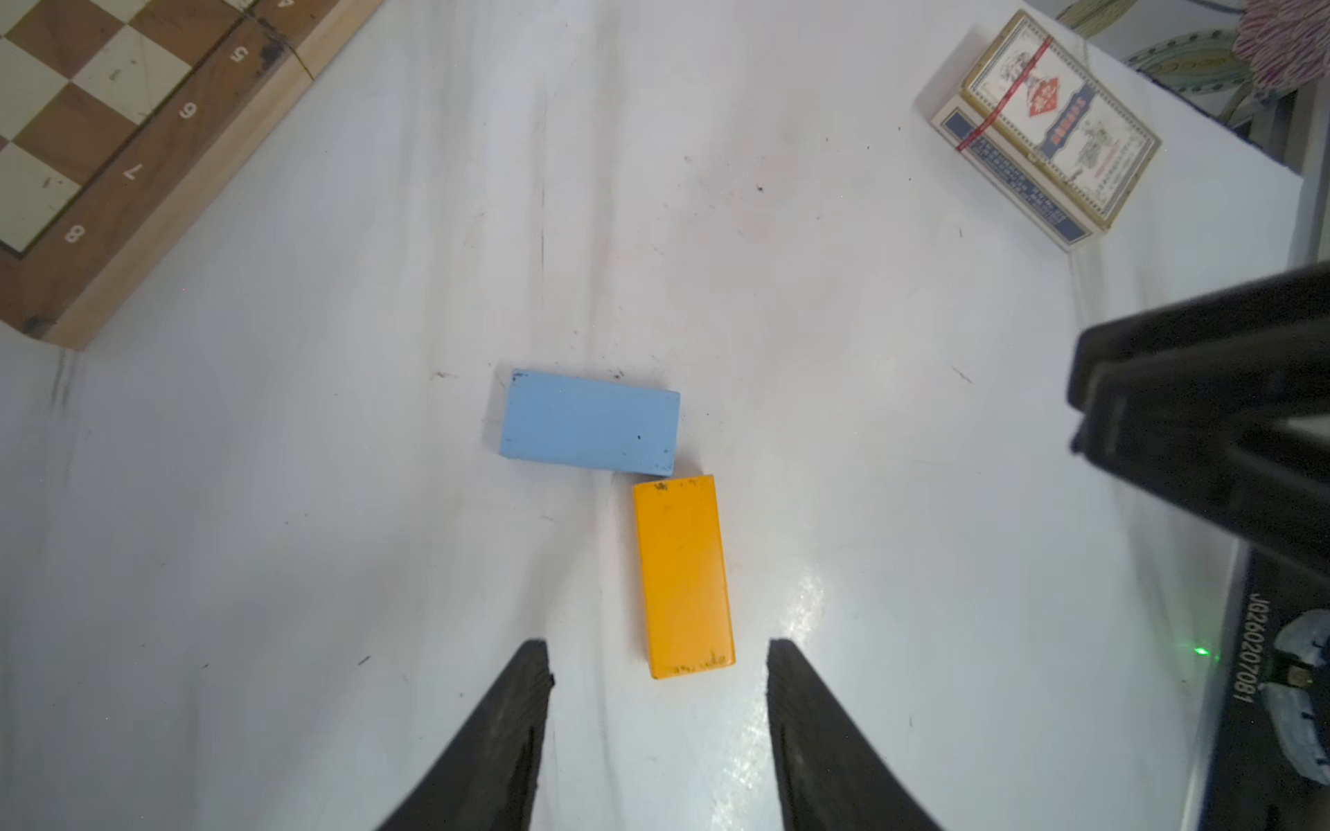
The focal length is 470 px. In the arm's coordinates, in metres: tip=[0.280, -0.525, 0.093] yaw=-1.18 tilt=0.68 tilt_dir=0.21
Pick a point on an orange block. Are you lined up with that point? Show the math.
Orange block: pixel (682, 577)
Spot straight below the gripper: (630, 597)
Error right in the image ~ 0.017 m
Error up in the image ~ 0.008 m
Image right, in the arm's axes = (cos(yaw), sin(yaw)) = (cos(-1.18), sin(-1.18)) = (0.381, -0.925)
Image up, in the arm's axes = (-sin(yaw), cos(yaw)) = (0.925, 0.381)
Move = error right * image right + error up * image up = 0.017 * (0.381, -0.925) + 0.008 * (0.925, 0.381) = (0.014, -0.013) m
New position = tip + move = (0.280, -0.525) + (0.014, -0.013) = (0.294, -0.538) m
Length of the move = sqrt(0.014**2 + (-0.013)**2) = 0.019 m
Lined up (within 0.02 m)? 0.019 < 0.02, so yes
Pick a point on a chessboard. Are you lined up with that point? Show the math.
Chessboard: pixel (107, 145)
Spot straight below the gripper: (630, 597)
Error right in the image ~ -0.173 m
Error up in the image ~ 0.139 m
Image right, in the arm's axes = (cos(yaw), sin(yaw)) = (cos(-1.18), sin(-1.18)) = (0.381, -0.925)
Image up, in the arm's axes = (-sin(yaw), cos(yaw)) = (0.925, 0.381)
Move = error right * image right + error up * image up = -0.173 * (0.381, -0.925) + 0.139 * (0.925, 0.381) = (0.063, 0.213) m
New position = tip + move = (0.280, -0.525) + (0.063, 0.213) = (0.343, -0.312) m
Length of the move = sqrt(0.063**2 + 0.213**2) = 0.222 m
Lined up (within 0.02 m)? 0.222 >= 0.02, so no
